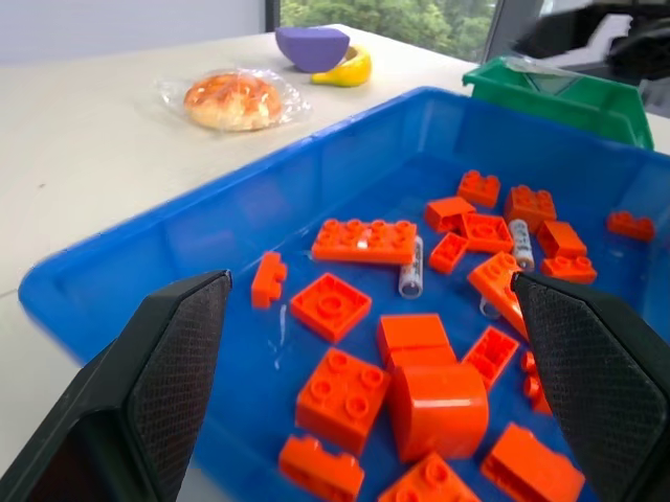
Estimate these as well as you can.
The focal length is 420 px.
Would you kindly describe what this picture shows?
A gripper's two dark fingers reach over a blue bin holding orange-red toy bricks and a few batteries, with a wrapped bread roll, a yellow banana-like item, a purple object and a green container on or near the pale table behind it.
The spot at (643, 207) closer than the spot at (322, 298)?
No.
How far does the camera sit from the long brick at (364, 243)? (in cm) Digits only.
25.5
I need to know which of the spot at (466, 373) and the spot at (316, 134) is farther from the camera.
spot at (316, 134)
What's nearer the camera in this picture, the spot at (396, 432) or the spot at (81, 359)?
spot at (81, 359)
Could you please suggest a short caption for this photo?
Toy bricks in a blue bin
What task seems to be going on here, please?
Picking or sorting items from a bin
